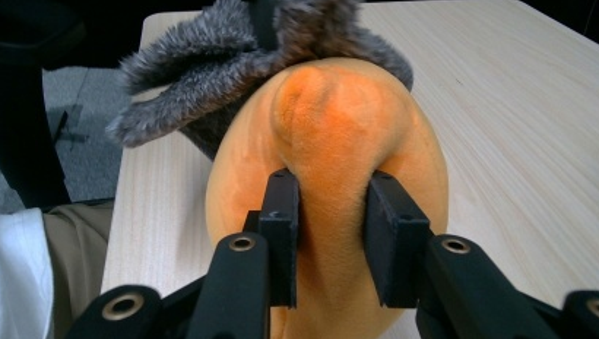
What is the depth value of pixel column 434, row 97, in cm?
=> Pixel column 434, row 97 sits about 33.3cm away.
What's the straight distance from pixel column 139, row 136 over to pixel column 434, row 97, in cm?
=> Somewhere around 29.3cm.
Determine the distance from pixel column 329, row 203 to pixel column 272, row 294. Report lengths in cm.
=> Just about 2.9cm.
From where this photo was taken, how far away is pixel column 304, row 199, in cm?
=> Depth: 9.1cm.
From where this photo was taken, how far away is pixel column 329, row 203, in cm?
=> About 9.0cm.
What is the distance between pixel column 577, row 199 and pixel column 304, row 199, measured point to point, in cm?
=> Around 26.8cm.
